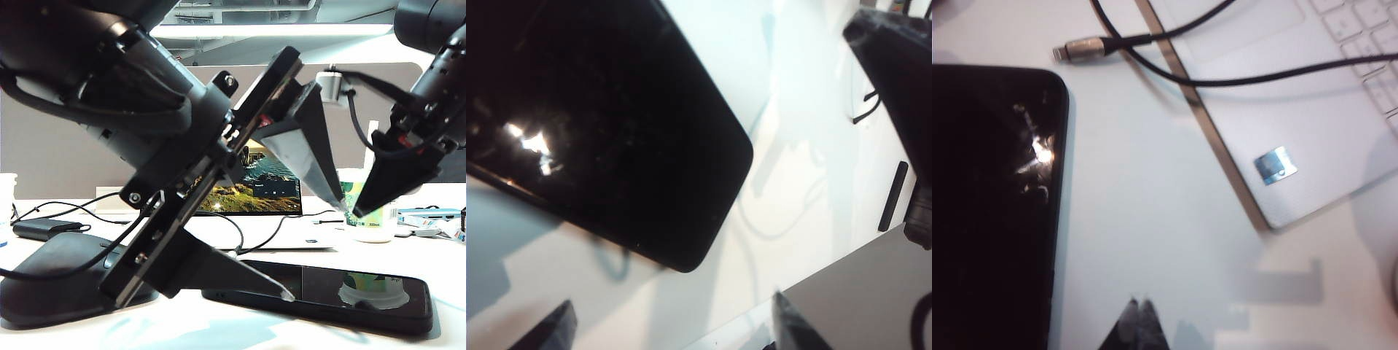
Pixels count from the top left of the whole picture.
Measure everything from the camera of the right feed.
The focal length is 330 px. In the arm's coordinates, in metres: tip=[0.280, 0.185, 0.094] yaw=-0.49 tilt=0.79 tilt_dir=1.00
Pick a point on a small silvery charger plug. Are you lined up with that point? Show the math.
Small silvery charger plug: pixel (1079, 50)
Where the gripper would land if lowered straight down: (1141, 284)
Gap right in the image ≈ -0.036 m
Gap up in the image ≈ 0.114 m
Image right, in the arm's axes = (cos(yaw), sin(yaw)) = (cos(-0.49), sin(-0.49)) = (0.882, -0.471)
Image up, in the arm's axes = (-sin(yaw), cos(yaw)) = (0.471, 0.882)
Move = gap right × image right + gap up × image up = -0.036 × (0.882, -0.471) + 0.114 × (0.471, 0.882) = (0.022, 0.118) m
New position = tip + move = (0.280, 0.185) + (0.022, 0.118) = (0.302, 0.303) m
Distance to move = √(0.022² + 0.118²) = 0.120 m
Lined up (within 0.02 m)? 0.120 ≥ 0.02, so no
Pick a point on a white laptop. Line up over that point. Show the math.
White laptop: pixel (1281, 124)
Where the gripper would land if lowered straight down: (1141, 284)
Gap right in the image ≈ 0.069 m
Gap up in the image ≈ 0.080 m
Image right, in the arm's axes = (cos(yaw), sin(yaw)) = (cos(-0.49), sin(-0.49)) = (0.882, -0.471)
Image up, in the arm's axes = (-sin(yaw), cos(yaw)) = (0.471, 0.882)
Move = gap right × image right + gap up × image up = 0.069 × (0.882, -0.471) + 0.080 × (0.471, 0.882) = (0.099, 0.038) m
New position = tip + move = (0.280, 0.185) + (0.099, 0.038) = (0.379, 0.223) m
Distance to move = √(0.099² + 0.038²) = 0.106 m
Already lined up (within 0.02 m)? 0.106 ≥ 0.02, so no
